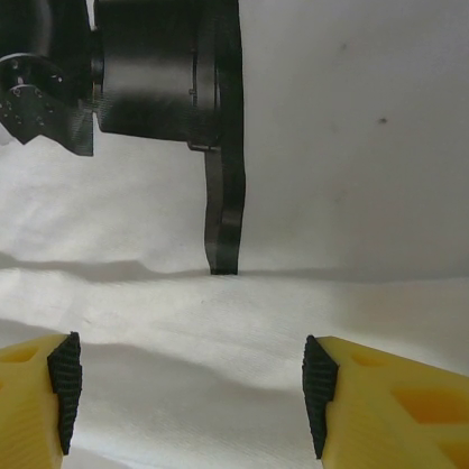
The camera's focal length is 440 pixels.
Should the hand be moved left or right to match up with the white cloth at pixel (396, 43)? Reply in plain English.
To grasp the white cloth at pixel (396, 43), the jaws have to slide right.
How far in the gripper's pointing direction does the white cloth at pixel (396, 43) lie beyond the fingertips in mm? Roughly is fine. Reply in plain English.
The white cloth at pixel (396, 43) lies ahead of the gripper tips, along the gripper axis, by 26 mm.
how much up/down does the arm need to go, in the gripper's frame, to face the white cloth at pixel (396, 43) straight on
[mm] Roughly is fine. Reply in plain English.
Seen from the wrist camera, the white cloth at pixel (396, 43) sits off the gripper axis vertically, at 61 mm up.
